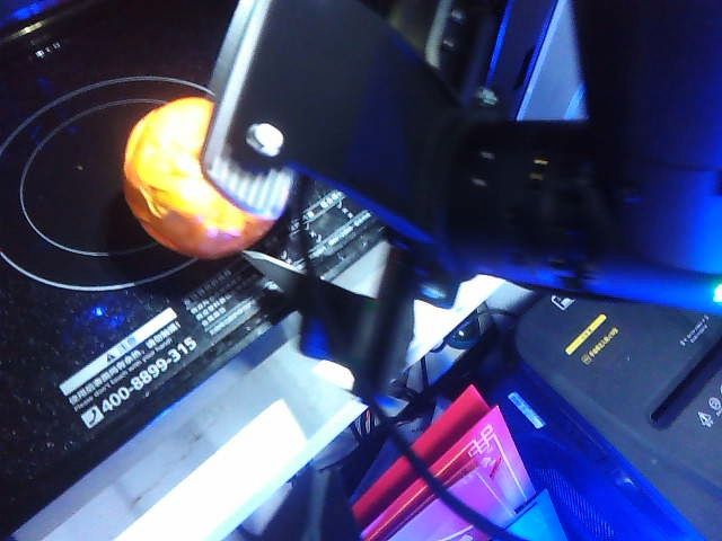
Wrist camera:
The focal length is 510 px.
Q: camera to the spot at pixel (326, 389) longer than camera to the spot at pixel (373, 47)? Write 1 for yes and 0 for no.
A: 1
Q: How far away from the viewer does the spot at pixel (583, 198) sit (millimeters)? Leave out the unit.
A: 141
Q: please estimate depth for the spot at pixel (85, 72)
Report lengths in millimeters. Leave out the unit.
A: 347
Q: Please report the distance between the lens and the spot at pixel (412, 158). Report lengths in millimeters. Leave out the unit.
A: 166
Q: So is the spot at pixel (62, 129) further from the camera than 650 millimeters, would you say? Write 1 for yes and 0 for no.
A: 0
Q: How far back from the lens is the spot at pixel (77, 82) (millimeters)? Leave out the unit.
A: 343
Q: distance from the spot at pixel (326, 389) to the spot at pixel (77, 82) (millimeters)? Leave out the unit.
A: 262
